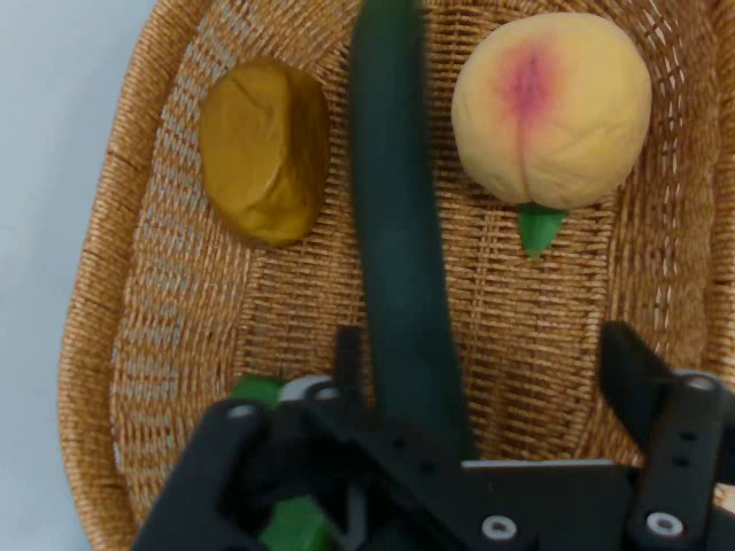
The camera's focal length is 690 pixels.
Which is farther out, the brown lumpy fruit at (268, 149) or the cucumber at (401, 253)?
brown lumpy fruit
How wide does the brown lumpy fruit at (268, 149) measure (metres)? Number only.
0.061
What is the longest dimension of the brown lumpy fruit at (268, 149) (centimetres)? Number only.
8.7
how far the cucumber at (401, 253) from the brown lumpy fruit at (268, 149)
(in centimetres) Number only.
9.1
